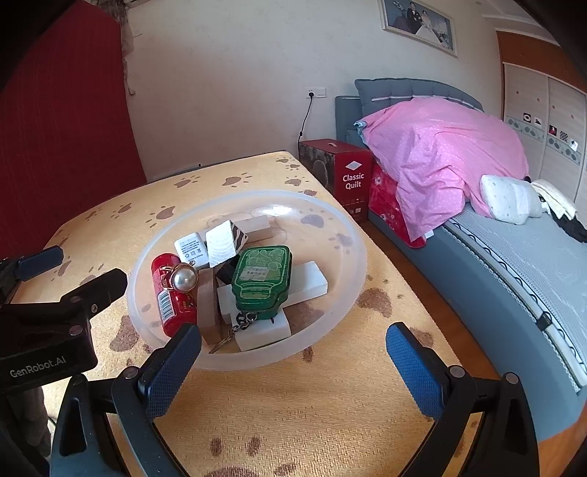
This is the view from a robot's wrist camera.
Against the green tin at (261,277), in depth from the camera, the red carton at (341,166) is farther.
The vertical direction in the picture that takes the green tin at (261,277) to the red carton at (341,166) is up.
